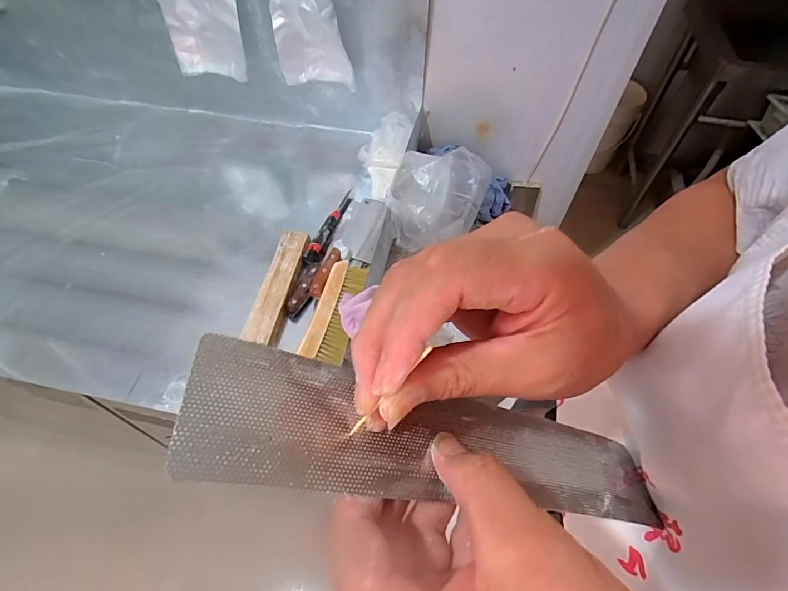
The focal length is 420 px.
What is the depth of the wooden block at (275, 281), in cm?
79.5
